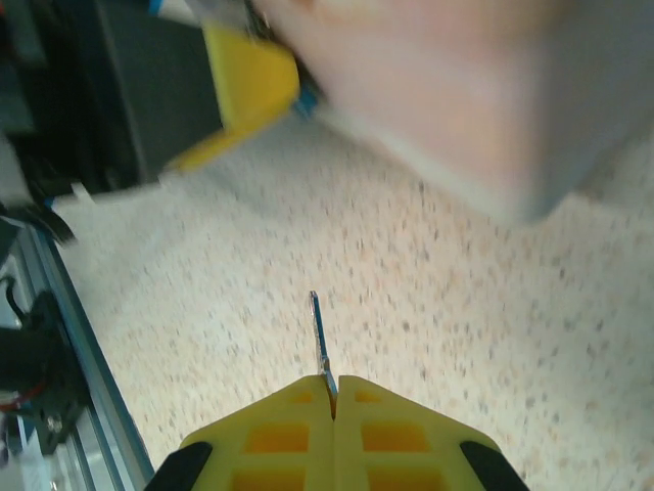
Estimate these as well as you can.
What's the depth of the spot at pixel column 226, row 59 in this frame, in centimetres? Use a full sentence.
In this image, the depth of the spot at pixel column 226, row 59 is roughly 13.9 cm.
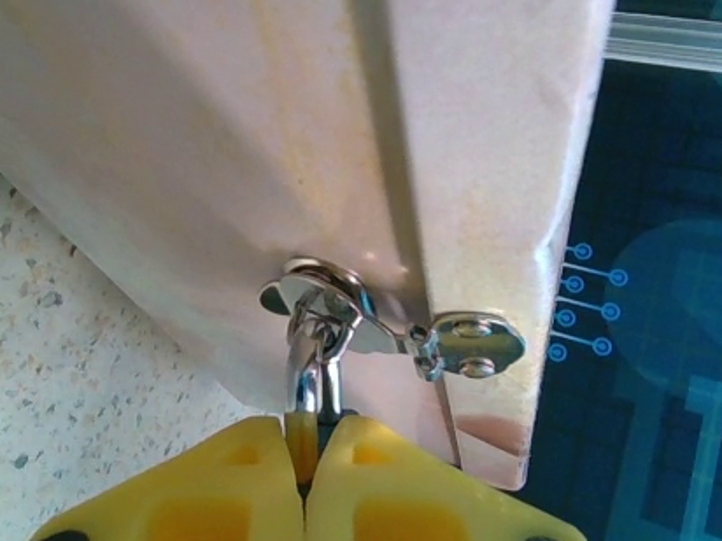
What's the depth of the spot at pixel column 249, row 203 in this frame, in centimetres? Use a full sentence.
In this image, the depth of the spot at pixel column 249, row 203 is roughly 8.9 cm.
